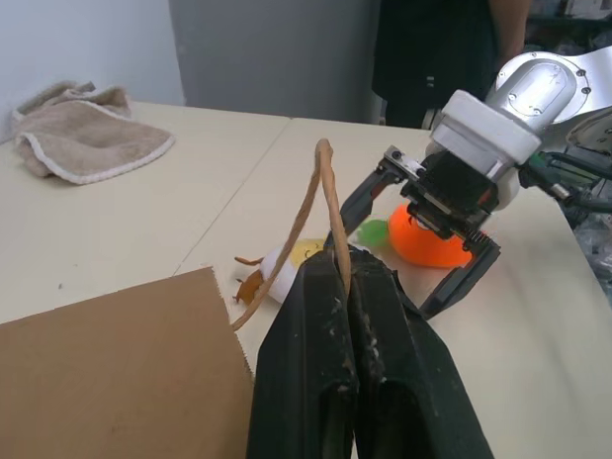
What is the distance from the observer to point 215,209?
1.467ft

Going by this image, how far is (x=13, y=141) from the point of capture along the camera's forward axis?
0.59m

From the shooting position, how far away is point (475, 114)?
0.18 m

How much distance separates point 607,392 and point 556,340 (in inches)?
1.78

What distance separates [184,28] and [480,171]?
0.89 metres

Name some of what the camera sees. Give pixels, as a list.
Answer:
- white egg plush (293,263)

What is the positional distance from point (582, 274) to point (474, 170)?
0.24 m

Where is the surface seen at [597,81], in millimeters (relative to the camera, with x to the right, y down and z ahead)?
(172, -88, 228)

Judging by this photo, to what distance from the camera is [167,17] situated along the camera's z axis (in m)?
0.85

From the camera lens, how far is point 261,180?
0.50 meters

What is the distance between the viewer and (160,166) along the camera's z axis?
53.3 centimetres

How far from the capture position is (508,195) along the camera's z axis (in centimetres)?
22.5

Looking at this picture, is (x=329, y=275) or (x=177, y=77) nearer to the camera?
(x=329, y=275)

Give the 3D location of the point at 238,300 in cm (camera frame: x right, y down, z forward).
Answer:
(-5.7, 6.0, 33.1)

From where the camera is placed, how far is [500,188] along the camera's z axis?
21.4 cm

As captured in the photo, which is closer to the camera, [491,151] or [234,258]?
[491,151]

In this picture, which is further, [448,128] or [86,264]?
[86,264]

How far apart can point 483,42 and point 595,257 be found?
2.140ft
